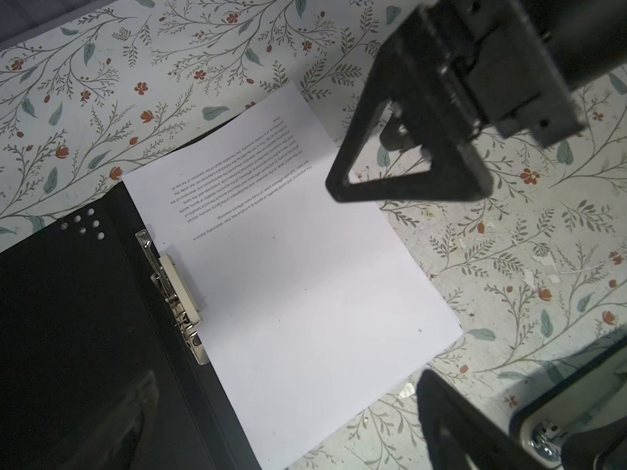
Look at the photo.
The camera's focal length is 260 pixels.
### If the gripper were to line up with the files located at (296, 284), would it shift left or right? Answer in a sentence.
The files located at (296, 284) lies to the gripper's right.

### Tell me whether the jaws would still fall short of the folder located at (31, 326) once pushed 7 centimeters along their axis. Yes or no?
yes

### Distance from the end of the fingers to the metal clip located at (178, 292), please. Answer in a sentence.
The separation between the fingertips and the metal clip located at (178, 292) measures 17.9 centimeters.

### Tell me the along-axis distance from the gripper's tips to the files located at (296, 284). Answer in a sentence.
Moving straight along its axis, the tool tip reaches the level of the files located at (296, 284) after 15.3 centimeters.

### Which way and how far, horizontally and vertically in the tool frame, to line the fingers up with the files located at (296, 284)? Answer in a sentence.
The sideways and vertical offset from the gripper's axis to the files located at (296, 284) is 1.3 centimeters right and 7.2 centimeters down.

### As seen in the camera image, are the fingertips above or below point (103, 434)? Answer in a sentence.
The fingertips appear above point (103, 434) in the camera image.

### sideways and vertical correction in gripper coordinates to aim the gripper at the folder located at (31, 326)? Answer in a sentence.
To center the folder located at (31, 326) on the tool axis, the gripper moves 25.4 centimeters left and 10.8 centimeters down.

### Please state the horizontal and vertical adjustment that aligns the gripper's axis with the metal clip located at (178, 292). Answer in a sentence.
In the gripper frame, pointing the fingers straight at the metal clip located at (178, 292) calls for a shift of 9.6 centimeters left and 6.6 centimeters down.

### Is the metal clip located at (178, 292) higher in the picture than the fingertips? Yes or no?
Yes.

